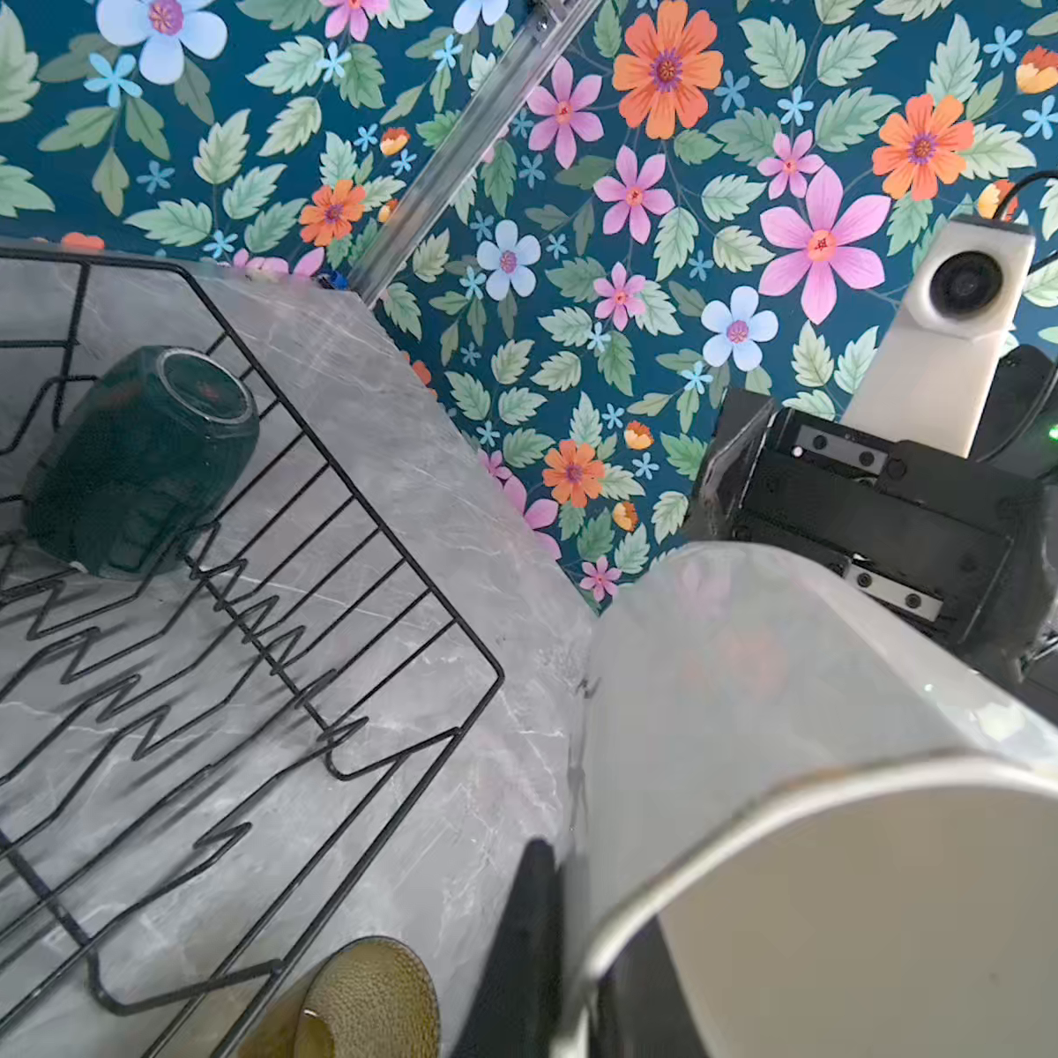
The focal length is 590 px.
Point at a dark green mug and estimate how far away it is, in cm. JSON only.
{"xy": [139, 468], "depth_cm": 29.6}
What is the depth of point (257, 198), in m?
0.59
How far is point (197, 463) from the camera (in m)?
0.31
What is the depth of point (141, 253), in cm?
54.5
